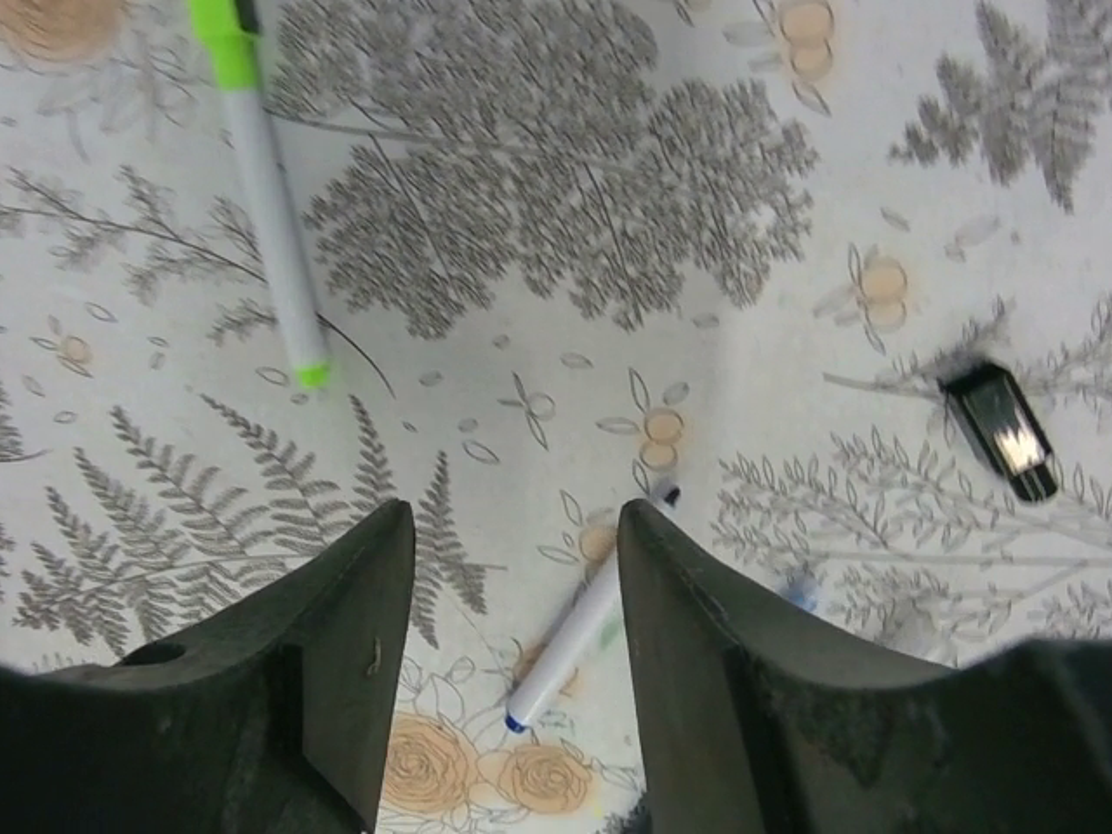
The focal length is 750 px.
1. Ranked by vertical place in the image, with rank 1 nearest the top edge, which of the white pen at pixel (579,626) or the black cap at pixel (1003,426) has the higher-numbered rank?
the white pen
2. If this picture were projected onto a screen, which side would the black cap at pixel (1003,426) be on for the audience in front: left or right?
right
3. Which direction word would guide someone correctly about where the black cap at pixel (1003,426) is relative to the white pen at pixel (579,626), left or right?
right
